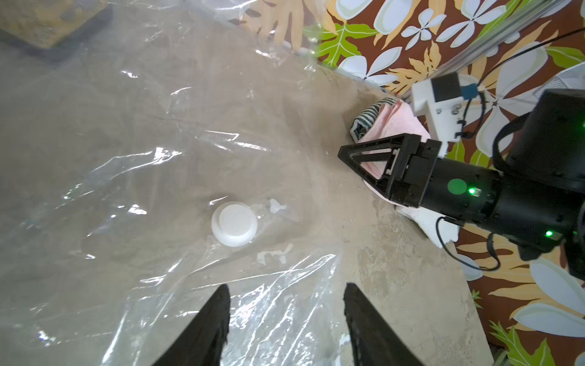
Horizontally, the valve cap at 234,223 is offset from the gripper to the left.
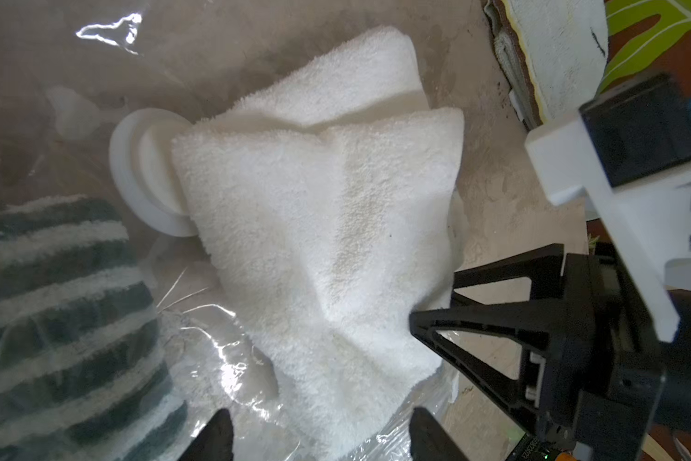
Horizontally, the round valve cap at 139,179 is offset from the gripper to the left.
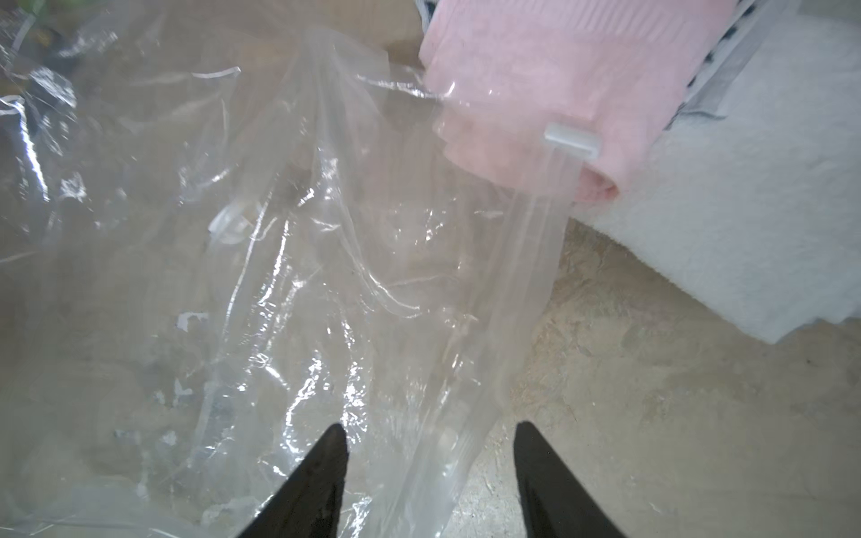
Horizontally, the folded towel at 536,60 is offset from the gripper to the right.
